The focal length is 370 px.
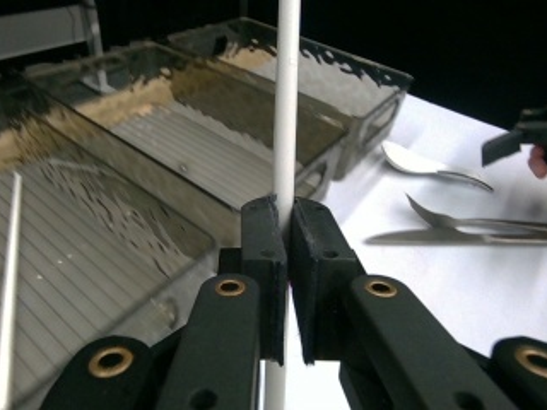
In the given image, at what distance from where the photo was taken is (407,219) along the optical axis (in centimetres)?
37.0

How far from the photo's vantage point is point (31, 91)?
0.312 meters

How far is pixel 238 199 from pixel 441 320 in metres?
0.197

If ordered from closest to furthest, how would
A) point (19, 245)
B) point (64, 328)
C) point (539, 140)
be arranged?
point (64, 328)
point (19, 245)
point (539, 140)

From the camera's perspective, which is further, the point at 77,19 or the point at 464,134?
the point at 77,19

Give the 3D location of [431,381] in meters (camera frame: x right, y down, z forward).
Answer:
(0.021, 0.023, 0.050)

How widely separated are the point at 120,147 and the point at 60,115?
0.252 feet

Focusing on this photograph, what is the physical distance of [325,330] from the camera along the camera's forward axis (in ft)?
0.259

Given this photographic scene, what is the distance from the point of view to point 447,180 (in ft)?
1.416

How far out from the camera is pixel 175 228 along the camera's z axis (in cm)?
23.0

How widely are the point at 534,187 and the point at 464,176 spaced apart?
8.8cm

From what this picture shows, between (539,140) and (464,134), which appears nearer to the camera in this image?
(539,140)

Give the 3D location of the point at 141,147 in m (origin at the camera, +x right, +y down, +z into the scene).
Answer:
(-0.145, -0.062, 0.394)

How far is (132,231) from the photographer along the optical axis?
0.269 meters

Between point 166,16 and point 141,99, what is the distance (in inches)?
82.28

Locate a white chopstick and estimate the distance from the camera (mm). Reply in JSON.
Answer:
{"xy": [284, 128], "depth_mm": 113}

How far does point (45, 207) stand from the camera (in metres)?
0.303

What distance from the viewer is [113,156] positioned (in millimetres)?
285
